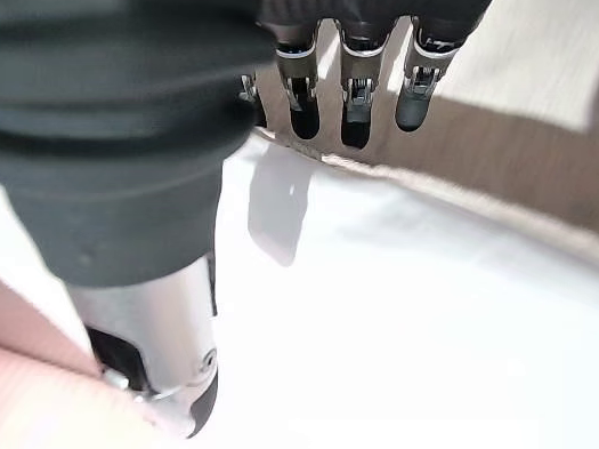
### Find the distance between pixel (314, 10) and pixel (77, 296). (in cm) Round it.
7 centimetres.

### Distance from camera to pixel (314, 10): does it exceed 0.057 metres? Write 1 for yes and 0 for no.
1

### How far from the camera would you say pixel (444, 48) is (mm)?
120 millimetres.

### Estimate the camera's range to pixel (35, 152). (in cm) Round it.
5 centimetres.

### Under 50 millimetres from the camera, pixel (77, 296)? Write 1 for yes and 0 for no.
0

